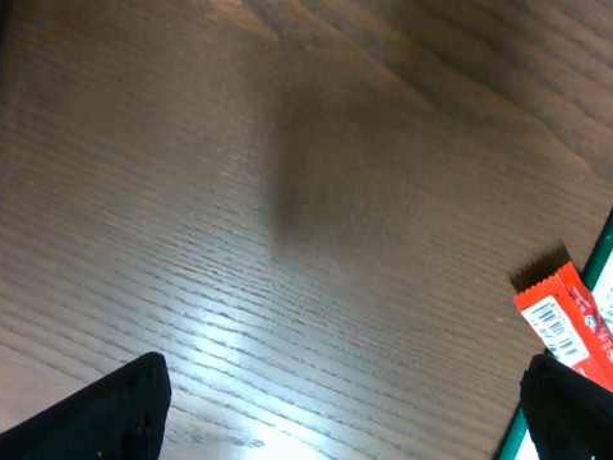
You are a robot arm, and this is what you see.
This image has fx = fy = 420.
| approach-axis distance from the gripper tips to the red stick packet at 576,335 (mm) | 78 |
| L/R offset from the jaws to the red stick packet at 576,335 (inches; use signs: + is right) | 4.2 |
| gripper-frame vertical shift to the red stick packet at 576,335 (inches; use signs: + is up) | -2.1 |
